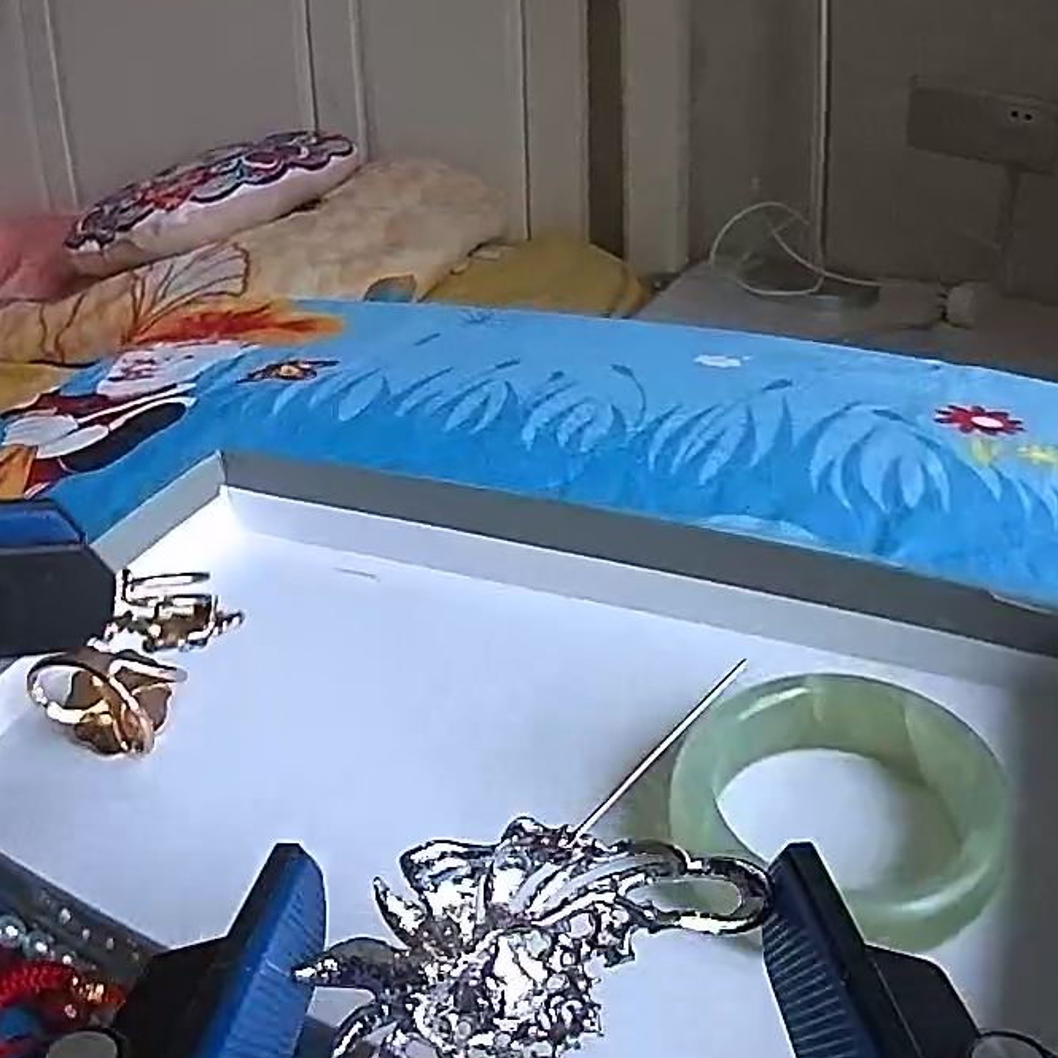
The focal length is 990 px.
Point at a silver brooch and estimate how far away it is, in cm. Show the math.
Position in the image: (493, 958)
Endpoints: (402, 855), (588, 1037)
Size in pixels = sqrt((588 - 402)**2 + (1037 - 855)**2) = 260 px
Physical size ~ 3.1 cm
Distance = focal length * physical size / size in pixels = 990 * 3.1 / 260 = 11.8 cm
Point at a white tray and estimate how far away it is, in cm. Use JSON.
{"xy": [439, 664], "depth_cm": 27.3}
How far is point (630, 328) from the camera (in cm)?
48.9
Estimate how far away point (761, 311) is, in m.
0.950
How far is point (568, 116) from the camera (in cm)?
107.7
